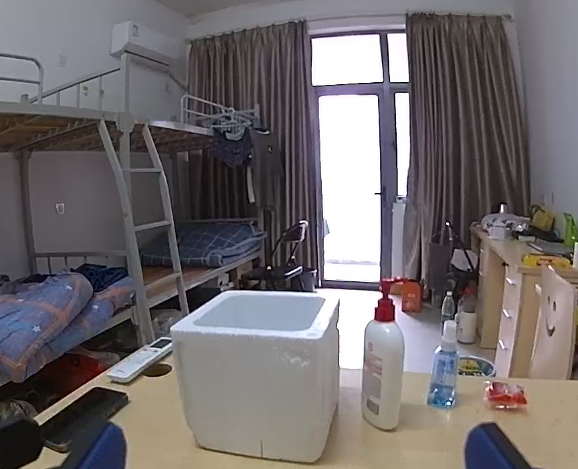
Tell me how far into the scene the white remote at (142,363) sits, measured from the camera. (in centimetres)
It's about 67.0 cm away.

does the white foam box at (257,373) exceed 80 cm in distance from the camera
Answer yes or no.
no

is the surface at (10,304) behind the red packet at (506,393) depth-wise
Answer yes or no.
yes

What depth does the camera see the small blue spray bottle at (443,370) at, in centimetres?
52.6 cm, roughly.

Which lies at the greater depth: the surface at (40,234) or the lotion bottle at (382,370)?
It would be the surface at (40,234).

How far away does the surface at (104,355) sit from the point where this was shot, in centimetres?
About 215.3 cm.

